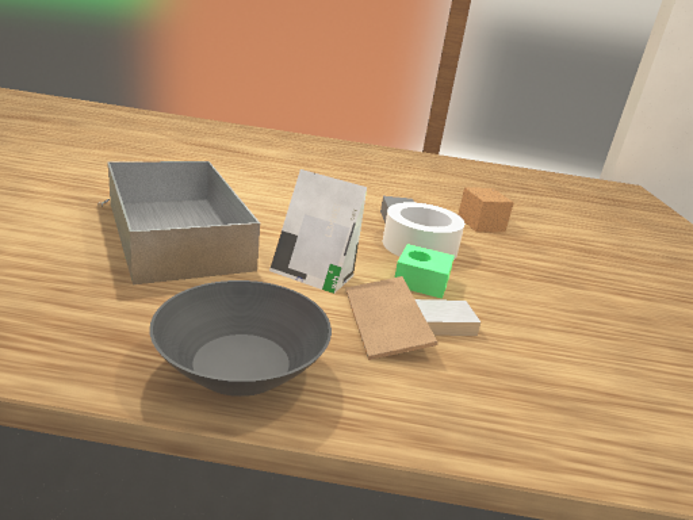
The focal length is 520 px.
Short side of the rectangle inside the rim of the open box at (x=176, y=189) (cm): 13.8 cm
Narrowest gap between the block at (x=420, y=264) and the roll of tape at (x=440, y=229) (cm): 2.5 cm
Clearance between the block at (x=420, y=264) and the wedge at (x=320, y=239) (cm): 5.1 cm
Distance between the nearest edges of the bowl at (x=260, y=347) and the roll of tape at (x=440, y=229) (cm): 24.6 cm
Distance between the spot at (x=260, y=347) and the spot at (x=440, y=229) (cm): 32.7 cm
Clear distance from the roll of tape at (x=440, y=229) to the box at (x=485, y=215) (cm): 7.9 cm
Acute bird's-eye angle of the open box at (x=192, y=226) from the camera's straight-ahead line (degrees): 31°
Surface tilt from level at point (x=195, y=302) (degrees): 56°
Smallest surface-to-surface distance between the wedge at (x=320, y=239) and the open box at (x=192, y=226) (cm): 1.5 cm
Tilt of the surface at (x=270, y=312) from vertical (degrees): 39°
